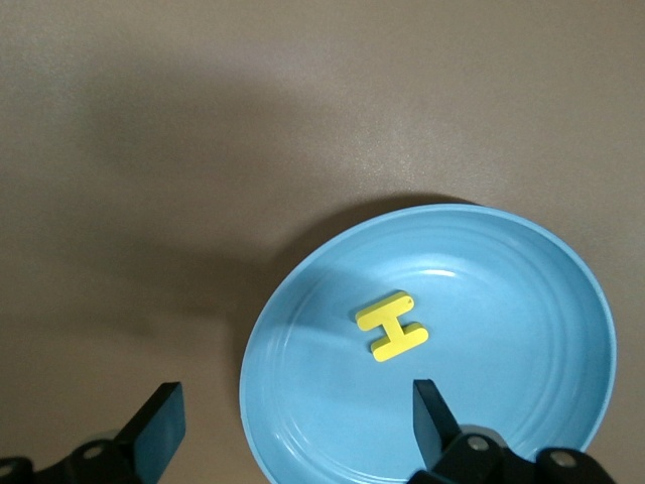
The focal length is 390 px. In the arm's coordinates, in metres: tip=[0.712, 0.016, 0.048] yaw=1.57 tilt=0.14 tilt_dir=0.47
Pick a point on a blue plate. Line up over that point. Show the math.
Blue plate: at (518, 355)
Going straight down, the gripper lands at: (298, 338)
Gap right in the image ≈ 0.125 m
Gap up in the image ≈ -0.019 m
Image right, in the arm's axes = (cos(yaw), sin(yaw)) = (cos(1.57), sin(1.57)) = (0.001, 1.000)
Image up, in the arm's axes = (-sin(yaw), cos(yaw)) = (-1.000, 0.001)
Move = gap right × image right + gap up × image up = 0.125 × (0.001, 1.000) + (-0.019) × (-1.000, 0.001) = (0.019, 0.125) m
Goal = tip + move = (0.712, 0.016) + (0.019, 0.125) = (0.731, 0.141) m
Length of the move = √(0.019² + 0.125²) = 0.126 m
Lined up already (within 0.02 m)? 0.126 ≥ 0.02, so no
